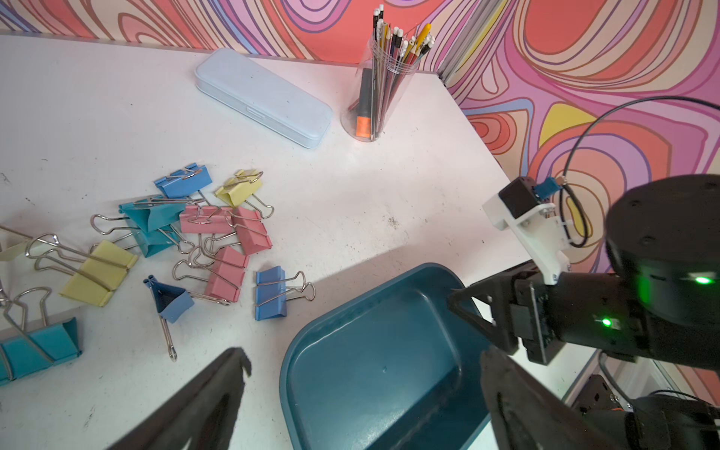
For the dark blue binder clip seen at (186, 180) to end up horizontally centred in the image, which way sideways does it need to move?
Right.

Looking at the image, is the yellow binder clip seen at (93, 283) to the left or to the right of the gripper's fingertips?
Left.

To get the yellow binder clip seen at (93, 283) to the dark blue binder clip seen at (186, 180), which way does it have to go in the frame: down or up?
Up.

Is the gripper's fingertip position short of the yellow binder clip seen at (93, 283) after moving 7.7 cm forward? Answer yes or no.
Yes.

